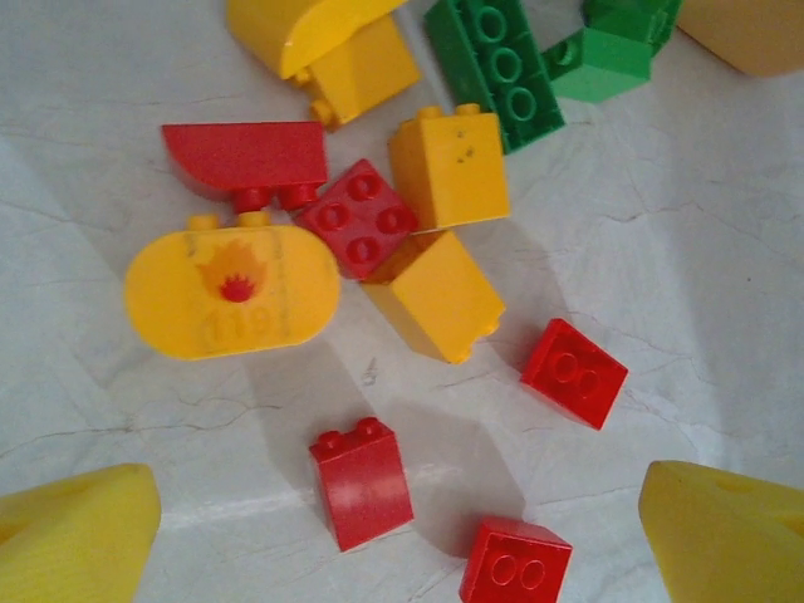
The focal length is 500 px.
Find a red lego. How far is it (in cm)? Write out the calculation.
Pixel: (361, 474)
Endpoints: (349, 433), (378, 536)
Span in the image = sqrt((378 - 349)^2 + (536 - 433)^2) = 107 px
Actual span: about 4.2 cm
Distance from the camera = focal length * actual span / span in the image = 500 * 4.2 / 107 = 19.6 cm
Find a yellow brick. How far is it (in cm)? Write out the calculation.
Pixel: (447, 163)
Endpoints: (439, 110), (456, 223)
Span in the image = sqrt((456 - 439)^2 + (223 - 110)^2) = 114 px
Actual span: about 4.1 cm
Distance from the camera = focal length * actual span / span in the image = 500 * 4.1 / 114 = 18.0 cm
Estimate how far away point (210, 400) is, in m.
0.18
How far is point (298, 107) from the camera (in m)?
0.18
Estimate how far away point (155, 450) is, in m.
0.17
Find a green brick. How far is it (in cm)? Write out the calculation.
Pixel: (596, 65)
Endpoints: (551, 78), (649, 46)
Span in the image = sqrt((649 - 551)^2 + (78 - 46)^2) = 103 px
Actual span: about 4.4 cm
Distance from the camera = focal length * actual span / span in the image = 500 * 4.4 / 103 = 21.4 cm
